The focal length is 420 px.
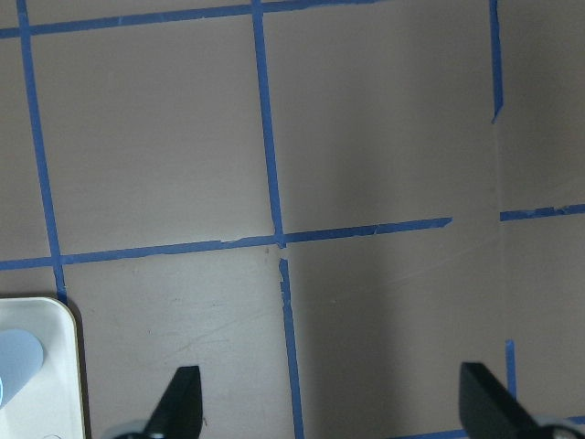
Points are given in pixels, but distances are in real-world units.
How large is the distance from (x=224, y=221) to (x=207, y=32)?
7.72 inches

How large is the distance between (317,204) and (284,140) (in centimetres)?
7.6

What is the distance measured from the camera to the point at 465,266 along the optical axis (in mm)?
461

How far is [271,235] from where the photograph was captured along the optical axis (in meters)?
0.455

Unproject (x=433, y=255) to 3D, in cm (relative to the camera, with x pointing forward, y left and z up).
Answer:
(45.9, -15.0, -3.7)

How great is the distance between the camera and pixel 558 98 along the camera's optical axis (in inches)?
17.61

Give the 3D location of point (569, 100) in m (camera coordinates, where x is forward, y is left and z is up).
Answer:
(0.447, -0.291, 0.128)

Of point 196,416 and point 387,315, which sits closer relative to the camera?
point 196,416

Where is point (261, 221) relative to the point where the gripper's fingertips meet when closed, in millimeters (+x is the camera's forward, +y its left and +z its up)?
(293, 48, 57)

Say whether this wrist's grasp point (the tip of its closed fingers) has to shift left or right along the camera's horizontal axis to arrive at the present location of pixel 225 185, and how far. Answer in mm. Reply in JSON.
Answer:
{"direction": "left", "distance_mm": 86}

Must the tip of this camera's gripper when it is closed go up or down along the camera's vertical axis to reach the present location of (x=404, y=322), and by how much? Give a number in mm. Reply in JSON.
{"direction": "down", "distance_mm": 54}

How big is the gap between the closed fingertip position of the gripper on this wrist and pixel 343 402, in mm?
346

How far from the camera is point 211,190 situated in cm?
45.0

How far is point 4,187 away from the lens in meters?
0.447

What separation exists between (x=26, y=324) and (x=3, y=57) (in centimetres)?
28.1

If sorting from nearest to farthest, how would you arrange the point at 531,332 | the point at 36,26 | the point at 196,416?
the point at 196,416
the point at 36,26
the point at 531,332

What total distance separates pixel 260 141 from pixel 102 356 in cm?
29.1

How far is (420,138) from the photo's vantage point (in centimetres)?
44.9

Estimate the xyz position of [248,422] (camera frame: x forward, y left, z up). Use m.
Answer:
(0.472, 0.052, -0.224)

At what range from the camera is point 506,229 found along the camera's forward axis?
1.503 feet

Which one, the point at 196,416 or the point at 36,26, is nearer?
the point at 196,416

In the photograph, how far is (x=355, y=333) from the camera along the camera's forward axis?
0.466 m

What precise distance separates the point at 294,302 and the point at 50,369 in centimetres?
27.6

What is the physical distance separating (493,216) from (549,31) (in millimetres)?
201

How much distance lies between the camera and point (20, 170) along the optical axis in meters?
0.445

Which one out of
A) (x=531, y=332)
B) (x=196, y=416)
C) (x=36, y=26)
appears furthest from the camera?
(x=531, y=332)

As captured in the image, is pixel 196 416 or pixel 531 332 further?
pixel 531 332
